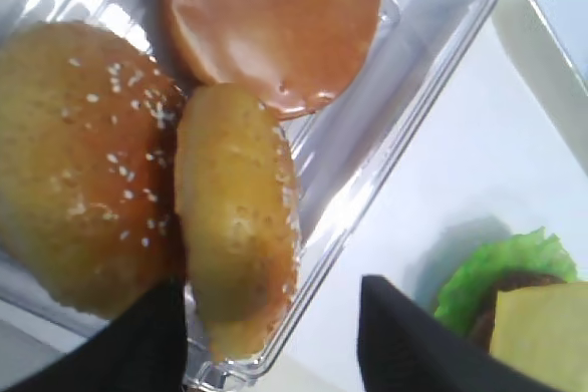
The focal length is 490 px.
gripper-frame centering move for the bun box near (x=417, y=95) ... 72mm right; 38mm up
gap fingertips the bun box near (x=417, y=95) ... 161mm
